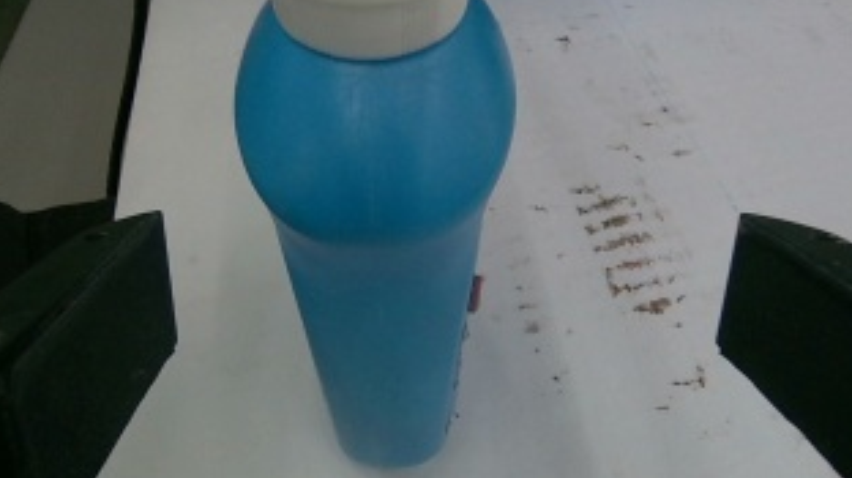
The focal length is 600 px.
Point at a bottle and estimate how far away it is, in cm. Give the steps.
Location: (386, 214)
Opposite edges: (247, 170), (501, 170)
Apparent size = 501 - 247 = 254 px
Actual size ≈ 4.4 cm
Distance from the camera = focal length · actual size / apparent size = 600 · 4.4 / 254 = 10.4 cm
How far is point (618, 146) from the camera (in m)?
0.310
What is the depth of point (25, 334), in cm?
6.2
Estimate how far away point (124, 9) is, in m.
1.479
